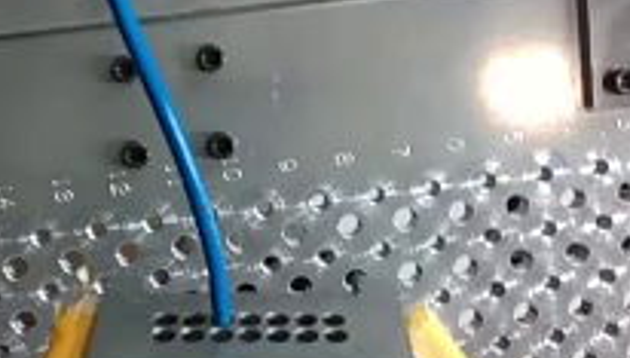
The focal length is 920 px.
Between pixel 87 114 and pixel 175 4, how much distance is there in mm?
49

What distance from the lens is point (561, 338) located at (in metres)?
0.347

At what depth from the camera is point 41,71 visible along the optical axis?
0.312 meters

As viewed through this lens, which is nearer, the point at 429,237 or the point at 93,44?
the point at 93,44

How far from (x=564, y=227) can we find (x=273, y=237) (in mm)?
105

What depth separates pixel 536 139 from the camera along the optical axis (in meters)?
0.336

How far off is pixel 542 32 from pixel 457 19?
0.030 meters

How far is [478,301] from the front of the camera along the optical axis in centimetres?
33.9

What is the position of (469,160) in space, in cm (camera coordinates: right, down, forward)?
(5.5, -0.6, 33.3)

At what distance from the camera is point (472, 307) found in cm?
34.0

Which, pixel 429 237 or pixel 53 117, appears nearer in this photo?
pixel 53 117

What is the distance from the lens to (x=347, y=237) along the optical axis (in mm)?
331

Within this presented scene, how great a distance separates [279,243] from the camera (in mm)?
328

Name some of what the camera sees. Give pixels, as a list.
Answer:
- blue cable (139, 44)

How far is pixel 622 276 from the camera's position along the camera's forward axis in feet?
1.131

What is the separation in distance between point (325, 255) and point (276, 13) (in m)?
0.088

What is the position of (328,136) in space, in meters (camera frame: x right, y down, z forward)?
(0.005, -0.015, 0.326)
